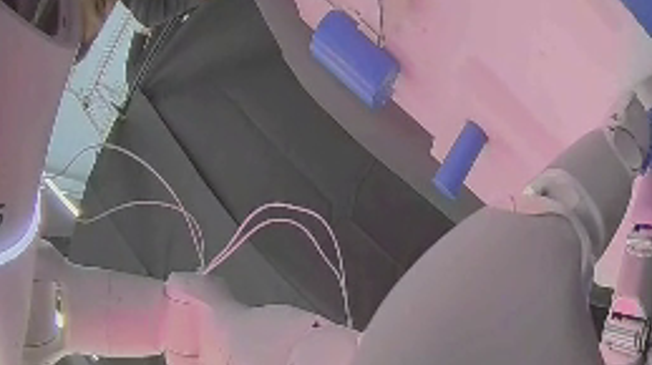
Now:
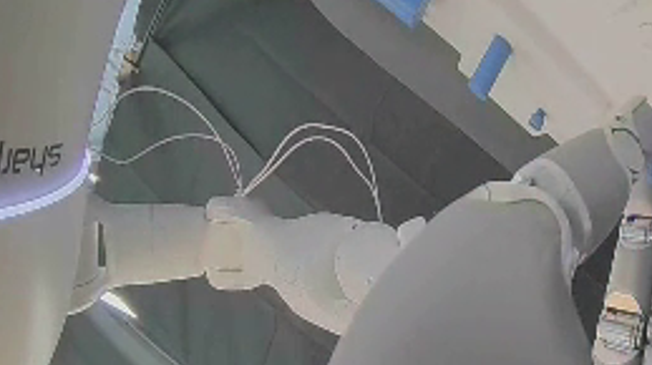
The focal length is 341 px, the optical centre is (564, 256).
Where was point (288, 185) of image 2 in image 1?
[267, 260]
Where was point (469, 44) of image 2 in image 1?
[440, 127]
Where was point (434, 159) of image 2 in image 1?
[416, 240]
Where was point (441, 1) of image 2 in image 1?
[408, 77]
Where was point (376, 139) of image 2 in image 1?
[357, 216]
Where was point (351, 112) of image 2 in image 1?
[333, 186]
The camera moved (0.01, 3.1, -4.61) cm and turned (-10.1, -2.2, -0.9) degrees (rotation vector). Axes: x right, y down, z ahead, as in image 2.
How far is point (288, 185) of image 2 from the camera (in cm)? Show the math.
Match in image 1: (267, 260)
Lens distortion: too large to triangulate
Depth by eye: about 101.6 cm
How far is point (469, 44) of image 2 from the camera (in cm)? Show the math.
Match in image 1: (440, 127)
Lens distortion: too large to triangulate
Depth by eye: about 29.5 cm
